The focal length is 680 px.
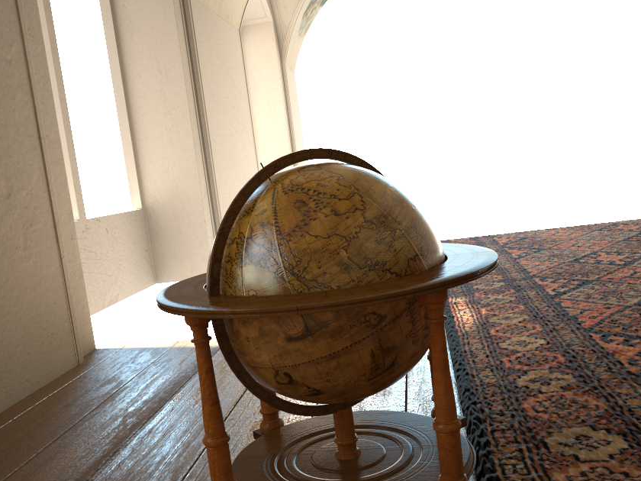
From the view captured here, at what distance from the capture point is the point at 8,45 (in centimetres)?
520

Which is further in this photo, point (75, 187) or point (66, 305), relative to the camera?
point (75, 187)

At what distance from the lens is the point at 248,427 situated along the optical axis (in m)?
3.74

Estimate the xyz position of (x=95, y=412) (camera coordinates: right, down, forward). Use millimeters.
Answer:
(-1454, 1113, 4319)

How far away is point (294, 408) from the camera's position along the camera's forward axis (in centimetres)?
249

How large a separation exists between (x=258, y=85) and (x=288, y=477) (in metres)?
15.7

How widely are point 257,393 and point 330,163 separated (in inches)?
34.1

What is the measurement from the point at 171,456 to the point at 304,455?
1055 millimetres

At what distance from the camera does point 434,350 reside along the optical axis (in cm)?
215

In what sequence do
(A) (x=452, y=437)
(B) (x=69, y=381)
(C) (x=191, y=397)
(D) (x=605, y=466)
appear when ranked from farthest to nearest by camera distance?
(B) (x=69, y=381) → (C) (x=191, y=397) → (D) (x=605, y=466) → (A) (x=452, y=437)

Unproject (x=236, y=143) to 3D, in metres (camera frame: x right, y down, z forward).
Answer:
(-1.46, -1.69, 11.85)

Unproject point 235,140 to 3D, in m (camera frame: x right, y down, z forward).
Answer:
(-1.48, -1.74, 11.77)

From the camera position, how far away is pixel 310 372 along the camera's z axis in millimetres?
2238

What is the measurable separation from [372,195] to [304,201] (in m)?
0.23

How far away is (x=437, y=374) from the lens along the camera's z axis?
7.08 ft

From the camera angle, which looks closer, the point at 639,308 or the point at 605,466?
the point at 605,466

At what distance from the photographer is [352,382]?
2.28 m

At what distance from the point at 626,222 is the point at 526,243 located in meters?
1.89

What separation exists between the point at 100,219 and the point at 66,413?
14.9ft

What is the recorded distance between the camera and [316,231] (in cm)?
218

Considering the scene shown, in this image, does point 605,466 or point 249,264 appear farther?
point 605,466

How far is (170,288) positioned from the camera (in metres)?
2.60

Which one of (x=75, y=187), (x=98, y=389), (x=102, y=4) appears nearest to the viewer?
(x=98, y=389)
